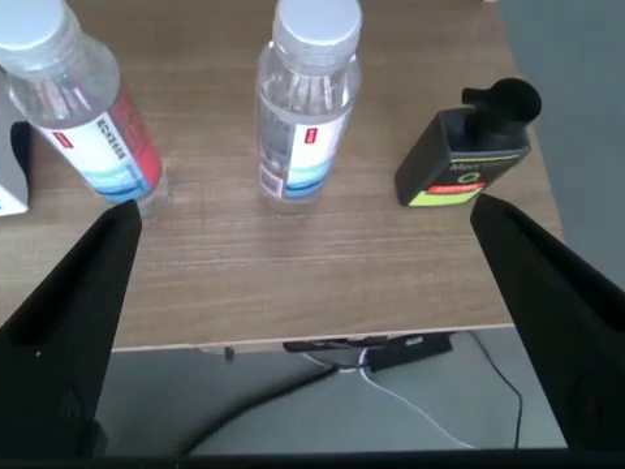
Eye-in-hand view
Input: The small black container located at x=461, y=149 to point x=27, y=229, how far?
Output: The distance is about 35.4 centimeters.
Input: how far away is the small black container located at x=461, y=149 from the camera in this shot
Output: 30.4 centimeters.
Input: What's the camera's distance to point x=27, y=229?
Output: Estimated at 34.0 centimeters.
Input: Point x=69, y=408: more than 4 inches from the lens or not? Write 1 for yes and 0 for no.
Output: 0
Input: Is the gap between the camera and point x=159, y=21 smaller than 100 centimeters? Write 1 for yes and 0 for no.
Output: 1
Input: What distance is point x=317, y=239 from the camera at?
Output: 37.7 centimeters, roughly.
